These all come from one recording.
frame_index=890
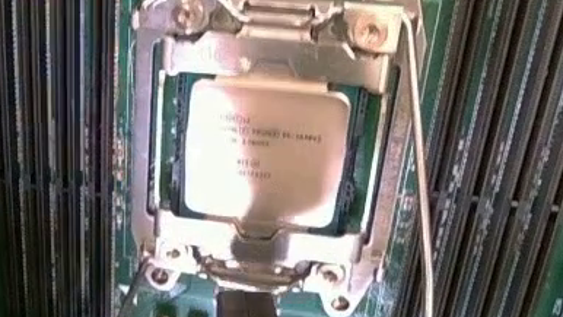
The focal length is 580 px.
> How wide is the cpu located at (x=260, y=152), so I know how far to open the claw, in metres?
0.044 m
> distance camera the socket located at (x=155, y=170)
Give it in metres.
0.169 m
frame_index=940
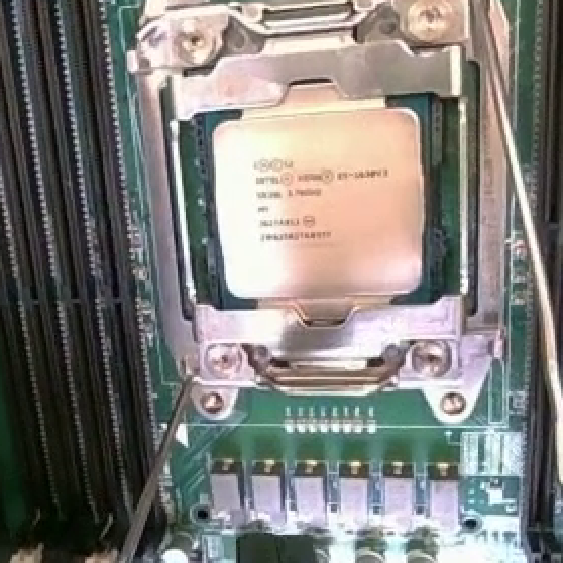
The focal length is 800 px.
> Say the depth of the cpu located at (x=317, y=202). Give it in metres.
0.167 m
